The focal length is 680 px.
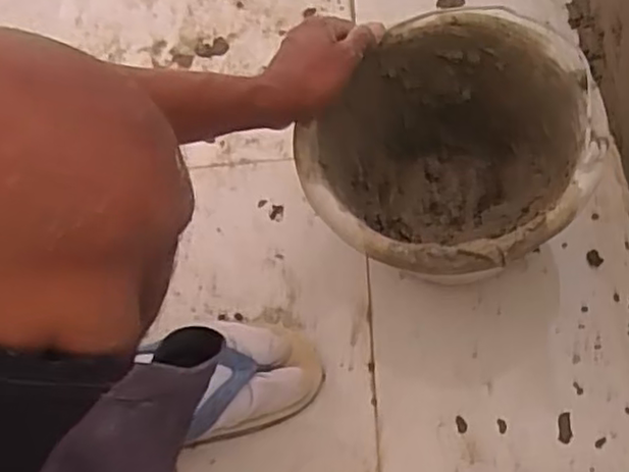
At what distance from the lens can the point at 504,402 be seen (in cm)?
60.2

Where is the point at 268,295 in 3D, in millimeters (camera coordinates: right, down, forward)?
(-42, 59, 702)

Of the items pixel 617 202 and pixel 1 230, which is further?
pixel 617 202

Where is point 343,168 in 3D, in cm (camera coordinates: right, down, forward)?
(2.8, -6.2, 62.6)

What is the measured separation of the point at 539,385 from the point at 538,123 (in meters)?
0.244

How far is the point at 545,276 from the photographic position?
64.9 cm

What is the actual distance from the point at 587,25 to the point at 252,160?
16.82 inches

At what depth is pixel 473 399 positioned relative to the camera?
0.606 metres

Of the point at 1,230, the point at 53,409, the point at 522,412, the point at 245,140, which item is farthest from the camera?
the point at 245,140

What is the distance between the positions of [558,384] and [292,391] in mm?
240

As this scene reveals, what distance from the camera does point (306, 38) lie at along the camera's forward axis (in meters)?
0.575

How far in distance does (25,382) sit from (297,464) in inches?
14.55

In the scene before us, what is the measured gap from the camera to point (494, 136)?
0.666 meters

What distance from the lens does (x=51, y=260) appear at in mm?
256

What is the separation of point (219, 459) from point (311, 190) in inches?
9.97

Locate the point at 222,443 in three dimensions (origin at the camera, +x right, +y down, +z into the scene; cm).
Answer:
(-7.6, 18.2, 62.7)

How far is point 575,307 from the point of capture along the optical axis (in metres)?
0.626

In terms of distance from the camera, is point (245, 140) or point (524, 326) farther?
point (245, 140)

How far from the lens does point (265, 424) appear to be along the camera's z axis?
622mm

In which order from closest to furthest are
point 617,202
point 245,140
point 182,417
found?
1. point 182,417
2. point 617,202
3. point 245,140

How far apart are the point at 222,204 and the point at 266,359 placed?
19.8cm

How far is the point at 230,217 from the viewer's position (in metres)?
0.745
